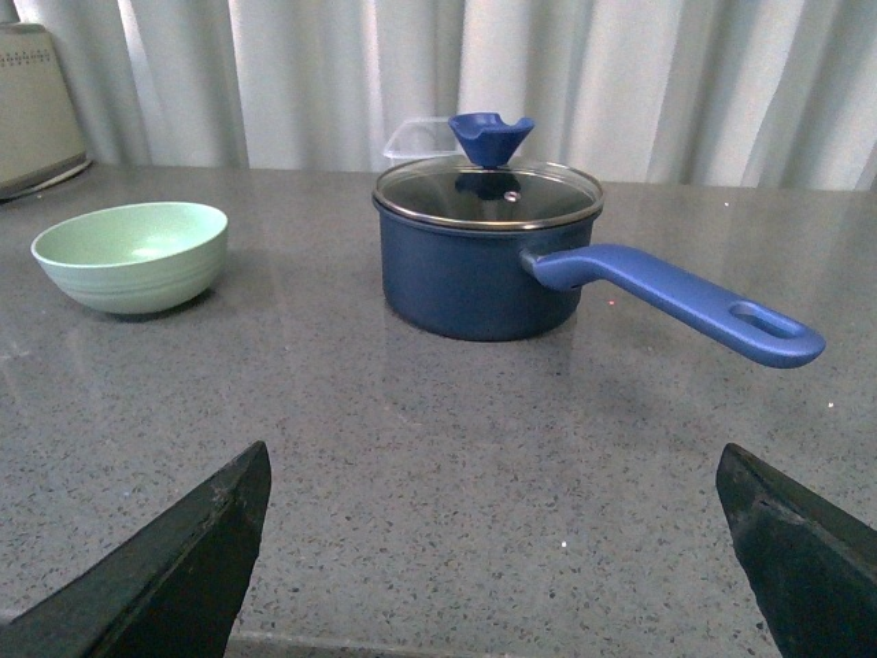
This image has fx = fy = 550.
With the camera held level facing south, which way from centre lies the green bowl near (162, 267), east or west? east
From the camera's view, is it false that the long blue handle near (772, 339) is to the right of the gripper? no
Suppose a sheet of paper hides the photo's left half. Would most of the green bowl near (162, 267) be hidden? yes
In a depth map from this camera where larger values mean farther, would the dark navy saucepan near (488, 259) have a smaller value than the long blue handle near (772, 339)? no
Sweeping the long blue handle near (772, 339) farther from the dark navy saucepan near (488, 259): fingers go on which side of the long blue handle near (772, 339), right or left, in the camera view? left
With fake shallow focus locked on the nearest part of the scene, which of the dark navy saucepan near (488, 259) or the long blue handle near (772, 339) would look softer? the dark navy saucepan
